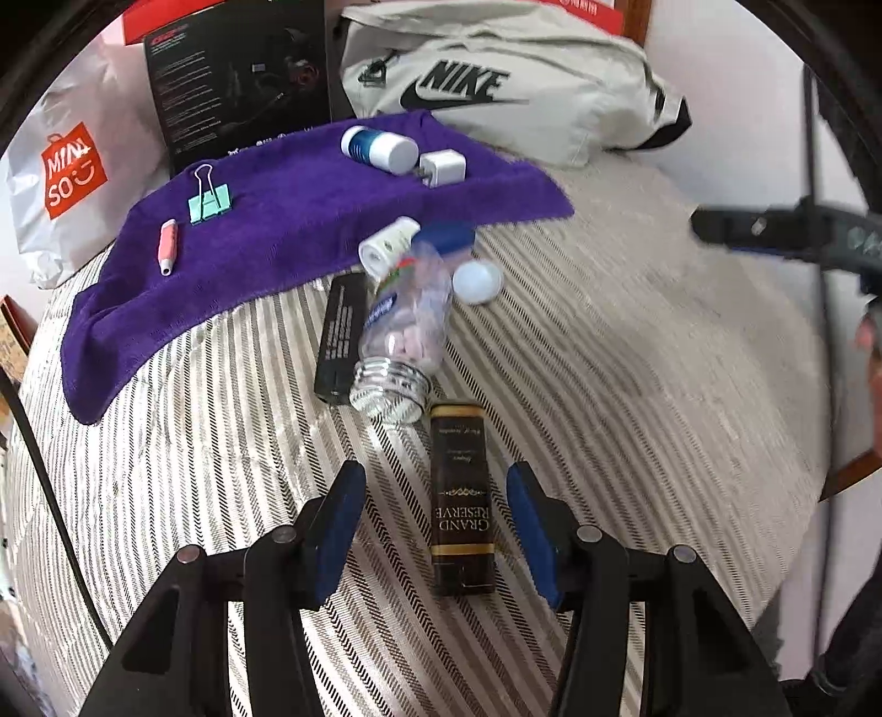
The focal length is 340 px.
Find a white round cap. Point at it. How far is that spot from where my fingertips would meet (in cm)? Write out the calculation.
Where the fingertips would meet: pixel (435, 470), depth ≈ 13.1 cm
White round cap: pixel (477, 282), depth ≈ 16.7 cm
Forward = object depth − fingertip depth = 16.7 − 13.1 = 3.6 cm
Right of the fingertips ≈ 2.1 cm
Down from the fingertips ≈ -8.6 cm
Straight-line distance = √(forward² + right² + down²) = √(3.6² + 2.1² + (-8.6)²) = 9.6 cm
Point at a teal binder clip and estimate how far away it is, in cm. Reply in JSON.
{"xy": [209, 202], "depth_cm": 22.2}
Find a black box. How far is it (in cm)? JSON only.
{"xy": [342, 336], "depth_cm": 15.7}
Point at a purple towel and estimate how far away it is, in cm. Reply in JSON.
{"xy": [309, 231], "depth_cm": 16.7}
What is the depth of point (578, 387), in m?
0.16
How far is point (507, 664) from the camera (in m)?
0.09
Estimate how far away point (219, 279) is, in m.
0.16
